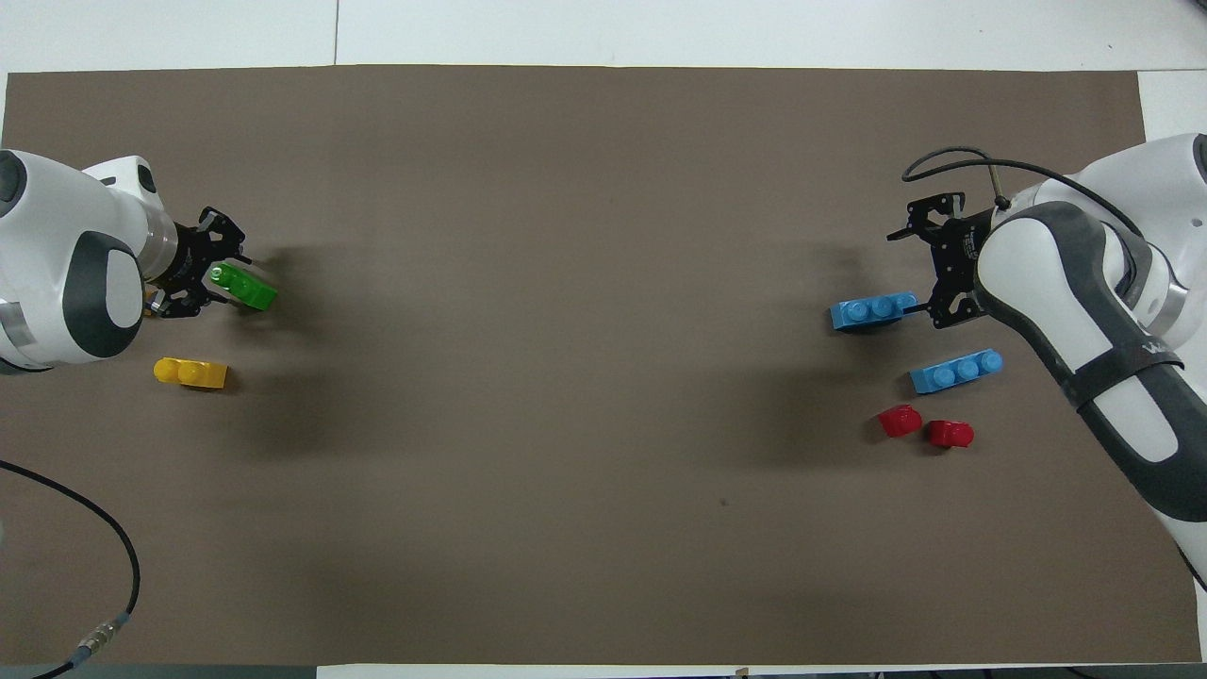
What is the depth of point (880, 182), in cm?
88.1
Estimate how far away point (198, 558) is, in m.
0.816
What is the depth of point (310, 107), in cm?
89.0
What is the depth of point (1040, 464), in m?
0.839
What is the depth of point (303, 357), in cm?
85.0
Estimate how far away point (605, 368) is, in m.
0.850
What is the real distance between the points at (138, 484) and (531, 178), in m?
0.652
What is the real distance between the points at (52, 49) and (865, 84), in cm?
115.2
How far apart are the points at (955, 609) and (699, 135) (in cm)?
70.2
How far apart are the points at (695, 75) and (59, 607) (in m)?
1.083
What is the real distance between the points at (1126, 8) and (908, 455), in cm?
71.8
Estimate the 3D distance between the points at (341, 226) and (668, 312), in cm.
45.6
